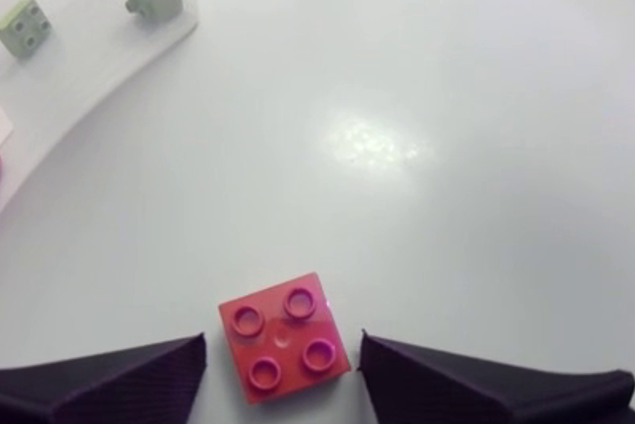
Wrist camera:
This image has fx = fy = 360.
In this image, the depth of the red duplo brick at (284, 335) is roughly 10.3 cm.
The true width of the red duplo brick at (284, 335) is 3.2 cm.
